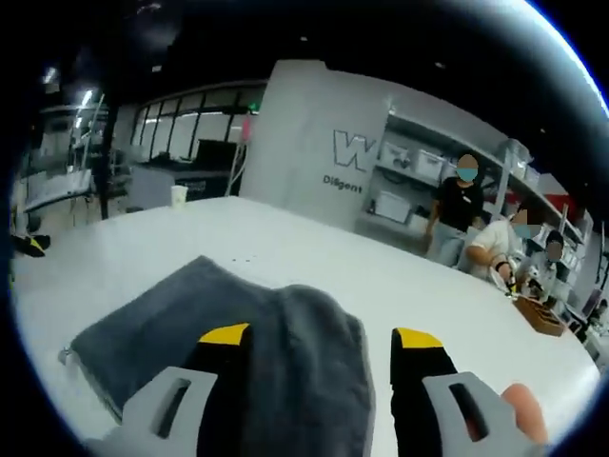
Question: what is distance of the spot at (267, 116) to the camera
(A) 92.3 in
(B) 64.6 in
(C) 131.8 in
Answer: A

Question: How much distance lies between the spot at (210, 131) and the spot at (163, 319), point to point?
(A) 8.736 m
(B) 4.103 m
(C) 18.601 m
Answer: B

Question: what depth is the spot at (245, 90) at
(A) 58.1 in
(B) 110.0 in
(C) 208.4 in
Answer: B

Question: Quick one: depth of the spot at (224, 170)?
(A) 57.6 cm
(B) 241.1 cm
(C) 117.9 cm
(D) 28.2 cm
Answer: B

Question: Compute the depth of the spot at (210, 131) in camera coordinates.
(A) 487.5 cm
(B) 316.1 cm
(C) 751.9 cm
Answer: B

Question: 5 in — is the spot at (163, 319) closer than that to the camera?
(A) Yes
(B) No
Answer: B

